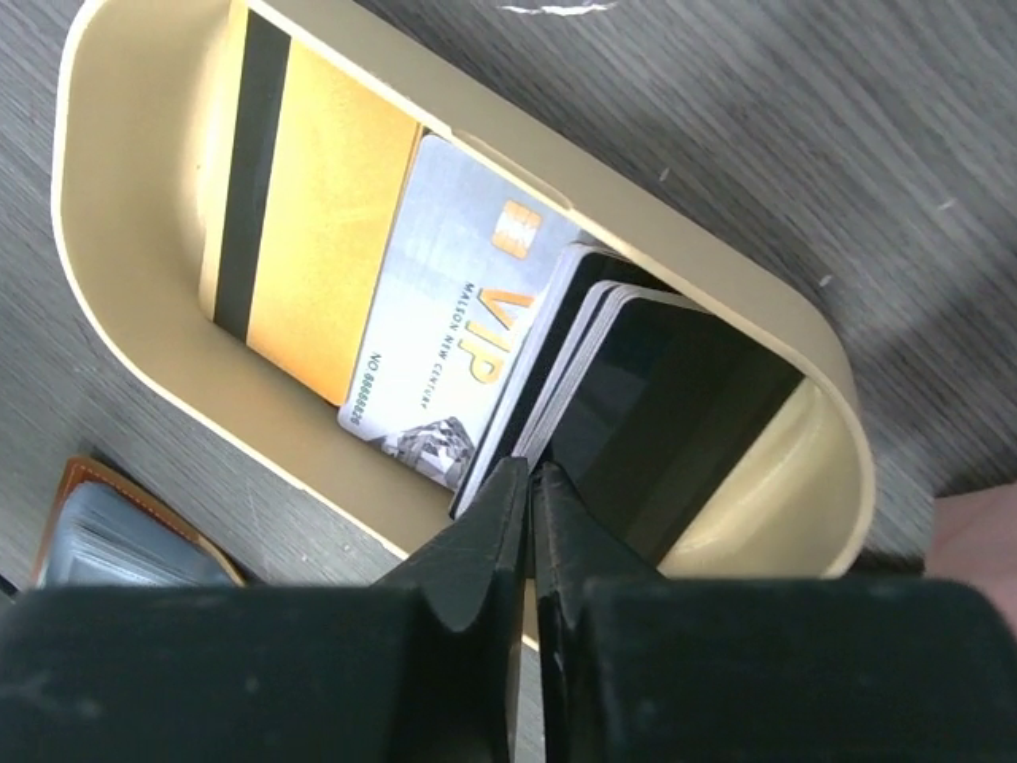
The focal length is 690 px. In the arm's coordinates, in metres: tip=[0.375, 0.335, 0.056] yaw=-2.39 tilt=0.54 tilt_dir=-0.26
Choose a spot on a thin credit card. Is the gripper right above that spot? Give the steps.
Thin credit card: at (482, 239)
Going straight down, the gripper lands at: (552, 434)
Error right in the picture ≈ -0.015 m
Error up in the picture ≈ 0.047 m
Picture right, in the arm's axes = (cos(yaw), sin(yaw)) = (cos(-2.39), sin(-2.39)) = (-0.731, -0.683)
Picture up, in the arm's axes = (-sin(yaw), cos(yaw)) = (0.683, -0.731)
Move = error right * picture right + error up * picture up = -0.015 * (-0.731, -0.683) + 0.047 * (0.683, -0.731) = (0.043, -0.024) m
Target = tip + move = (0.375, 0.335) + (0.043, -0.024) = (0.418, 0.311) m
Length of the move = sqrt(0.043^2 + (-0.024)^2) = 0.049 m
Lined up (within 0.02 m)? 0.049 >= 0.02, so no
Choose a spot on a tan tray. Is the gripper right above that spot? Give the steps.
Tan tray: at (781, 525)
Going straight down, the gripper lands at: (552, 434)
Error right in the picture ≈ 0.055 m
Error up in the picture ≈ -0.017 m
Picture right, in the arm's axes = (cos(yaw), sin(yaw)) = (cos(-2.39), sin(-2.39)) = (-0.731, -0.683)
Picture up, in the arm's axes = (-sin(yaw), cos(yaw)) = (0.683, -0.731)
Move = error right * picture right + error up * picture up = 0.055 * (-0.731, -0.683) + (-0.017) * (0.683, -0.731) = (-0.052, -0.025) m
Target = tip + move = (0.375, 0.335) + (-0.052, -0.025) = (0.323, 0.310) m
Length of the move = sqrt((-0.052)^2 + (-0.025)^2) = 0.058 m
Lined up (within 0.02 m)? 0.058 >= 0.02, so no
